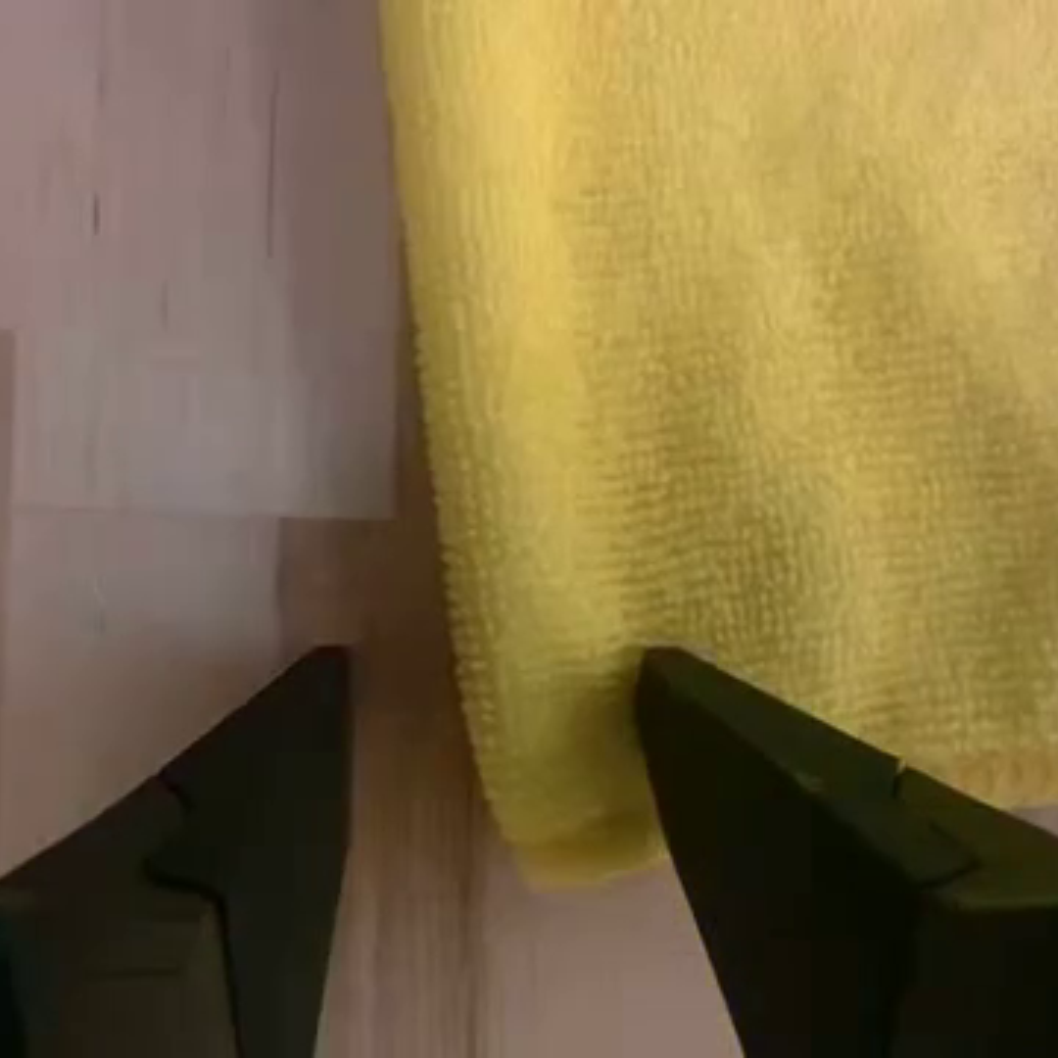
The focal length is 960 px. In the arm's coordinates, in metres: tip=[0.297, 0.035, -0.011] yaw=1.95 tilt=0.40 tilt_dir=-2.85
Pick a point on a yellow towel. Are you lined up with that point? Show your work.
Yellow towel: pixel (894, 268)
Where the gripper would land: (520, 692)
Error right in the picture: about 0.043 m
Error up in the picture: about 0.049 m
Picture right, in the arm's axes = (cos(yaw), sin(yaw)) = (cos(1.95), sin(1.95)) = (-0.370, 0.929)
Picture up, in the arm's axes = (-sin(yaw), cos(yaw)) = (-0.929, -0.370)
Move = error right * picture right + error up * picture up = 0.043 * (-0.370, 0.929) + 0.049 * (-0.929, -0.370) = (-0.061, 0.022) m
Goal = tip + move = (0.297, 0.035) + (-0.061, 0.022) = (0.236, 0.057) m
Length of the move = sqrt((-0.061)^2 + 0.022^2) = 0.065 m
Lined up (within 0.02 m)? 0.065 >= 0.02, so no
